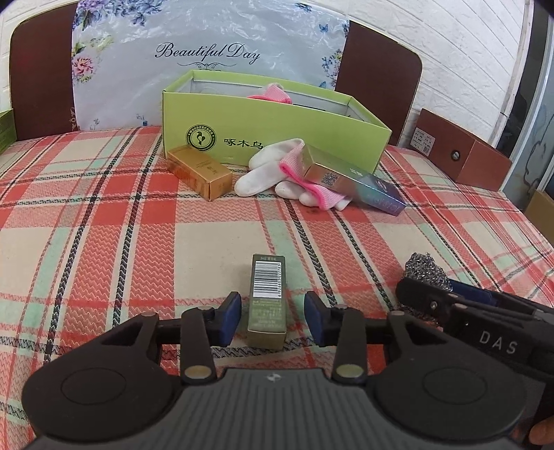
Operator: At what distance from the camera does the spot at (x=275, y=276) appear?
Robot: Approx. 0.165 m.
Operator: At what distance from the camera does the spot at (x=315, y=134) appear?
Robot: Approx. 0.285 m.
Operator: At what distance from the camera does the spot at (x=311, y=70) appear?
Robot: Approx. 0.397 m.
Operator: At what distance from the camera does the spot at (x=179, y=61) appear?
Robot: Approx. 0.332 m.
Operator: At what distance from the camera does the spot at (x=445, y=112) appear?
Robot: Approx. 0.541 m.
